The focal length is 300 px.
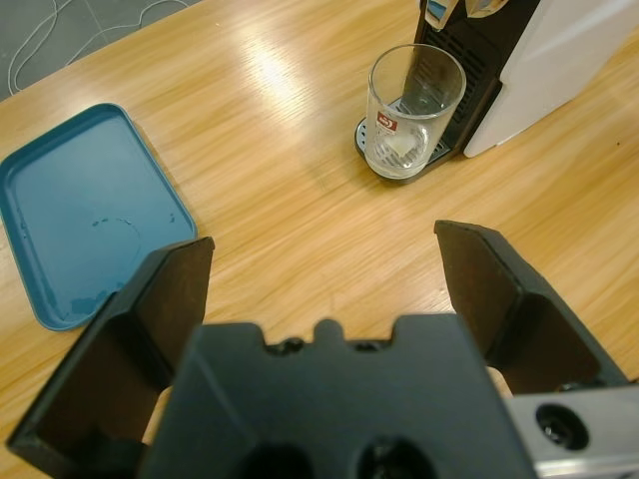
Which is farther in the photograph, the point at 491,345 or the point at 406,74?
the point at 406,74

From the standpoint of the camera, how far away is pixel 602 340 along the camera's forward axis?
0.859 ft

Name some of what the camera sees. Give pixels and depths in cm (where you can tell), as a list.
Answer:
- coffee (397, 150): 25.7 cm
- glass (414, 110)
- blue tray (85, 210): 31.8 cm

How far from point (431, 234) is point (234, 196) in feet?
0.695

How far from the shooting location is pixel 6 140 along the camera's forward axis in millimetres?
352

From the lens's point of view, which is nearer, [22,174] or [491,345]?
[491,345]

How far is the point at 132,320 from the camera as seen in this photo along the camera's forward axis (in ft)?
0.240

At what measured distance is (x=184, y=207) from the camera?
0.306 m

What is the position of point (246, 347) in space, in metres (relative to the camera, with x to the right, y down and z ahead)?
(-0.014, 0.016, 0.054)

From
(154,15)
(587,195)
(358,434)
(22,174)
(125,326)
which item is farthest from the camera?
(154,15)

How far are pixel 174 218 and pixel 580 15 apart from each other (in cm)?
37.3

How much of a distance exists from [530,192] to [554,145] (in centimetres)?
7.1

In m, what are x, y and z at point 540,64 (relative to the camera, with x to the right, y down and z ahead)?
(0.162, -0.147, 0.219)

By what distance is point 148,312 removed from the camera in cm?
7.8

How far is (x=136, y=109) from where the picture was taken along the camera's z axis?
361mm

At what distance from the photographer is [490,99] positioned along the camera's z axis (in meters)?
0.244

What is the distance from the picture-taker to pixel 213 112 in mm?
356

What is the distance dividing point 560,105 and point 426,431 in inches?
17.18
